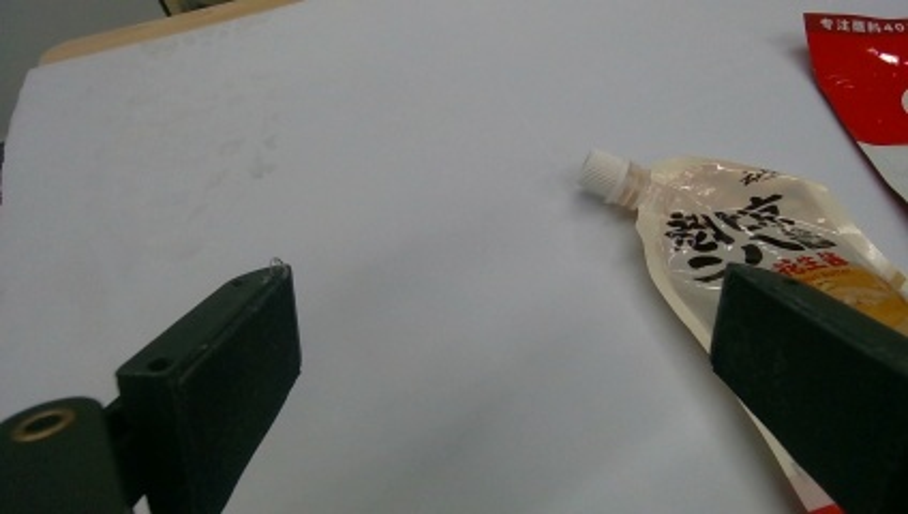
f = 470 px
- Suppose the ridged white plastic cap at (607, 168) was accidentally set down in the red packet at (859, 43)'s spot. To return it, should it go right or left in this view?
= left
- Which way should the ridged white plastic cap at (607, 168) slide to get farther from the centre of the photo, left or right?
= right
